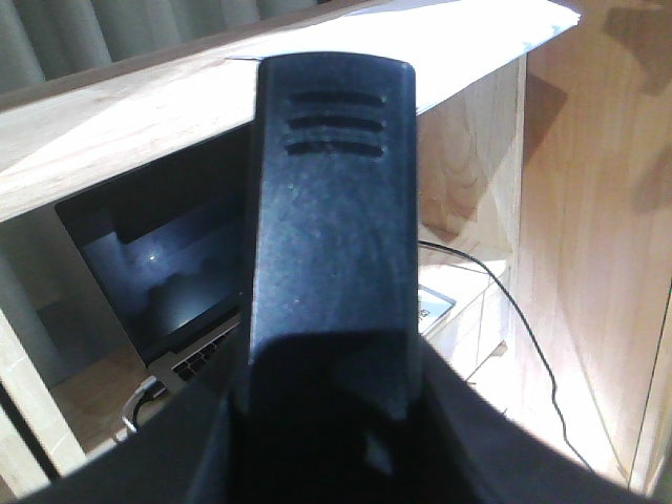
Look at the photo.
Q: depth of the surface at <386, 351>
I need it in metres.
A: About 0.084 m.
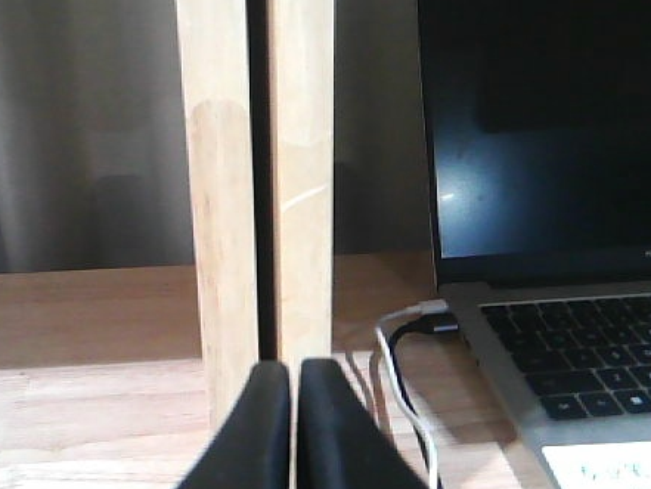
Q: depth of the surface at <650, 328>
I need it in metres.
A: About 0.447 m.
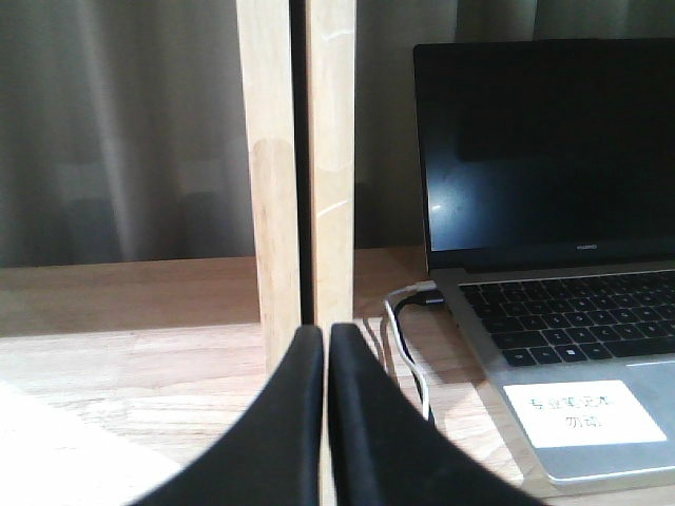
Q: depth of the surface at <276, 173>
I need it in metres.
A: About 0.186 m.
